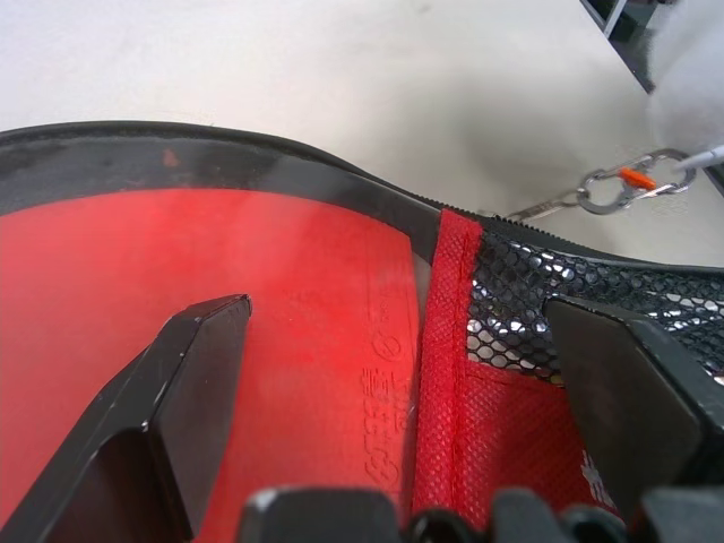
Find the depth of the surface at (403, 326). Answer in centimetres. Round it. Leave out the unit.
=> 11
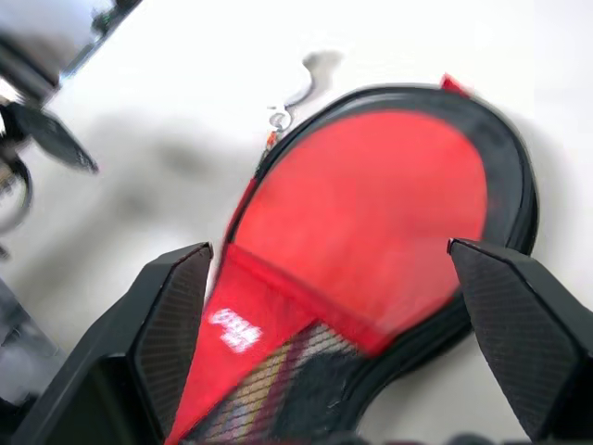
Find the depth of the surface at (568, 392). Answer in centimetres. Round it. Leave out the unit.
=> 6
